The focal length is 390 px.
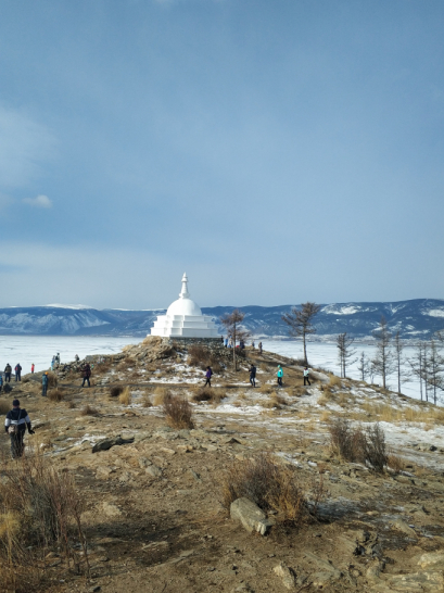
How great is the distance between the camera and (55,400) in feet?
63.9

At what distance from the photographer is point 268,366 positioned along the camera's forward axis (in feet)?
110

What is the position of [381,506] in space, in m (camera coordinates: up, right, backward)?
(-3.26, 2.46, -5.98)

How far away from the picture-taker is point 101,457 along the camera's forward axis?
328 inches

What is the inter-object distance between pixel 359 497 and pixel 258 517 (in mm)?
2437

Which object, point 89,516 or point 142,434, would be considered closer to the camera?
point 89,516

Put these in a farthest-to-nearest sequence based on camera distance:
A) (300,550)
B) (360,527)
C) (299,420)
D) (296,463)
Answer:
(299,420) → (296,463) → (360,527) → (300,550)

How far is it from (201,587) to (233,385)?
22.4 metres

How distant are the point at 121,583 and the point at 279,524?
2.00 metres

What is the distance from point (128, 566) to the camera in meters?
3.93

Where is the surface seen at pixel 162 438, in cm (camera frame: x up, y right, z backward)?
(-360, -151, -981)

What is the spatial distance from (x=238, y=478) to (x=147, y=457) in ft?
10.9

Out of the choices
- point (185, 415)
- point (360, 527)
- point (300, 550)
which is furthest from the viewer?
point (185, 415)

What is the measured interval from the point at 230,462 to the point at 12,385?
2405 centimetres

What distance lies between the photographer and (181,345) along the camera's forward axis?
34274 mm

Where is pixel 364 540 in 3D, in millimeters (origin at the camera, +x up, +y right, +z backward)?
(-2900, 1684, -4584)

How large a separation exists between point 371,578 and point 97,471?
17.8 ft

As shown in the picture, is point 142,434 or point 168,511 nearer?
point 168,511

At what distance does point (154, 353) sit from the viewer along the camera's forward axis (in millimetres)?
31776

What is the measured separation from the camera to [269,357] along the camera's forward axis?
1536 inches

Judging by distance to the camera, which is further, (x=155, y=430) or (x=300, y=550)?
(x=155, y=430)

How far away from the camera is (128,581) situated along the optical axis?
3.63 m

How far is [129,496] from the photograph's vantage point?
6.23m
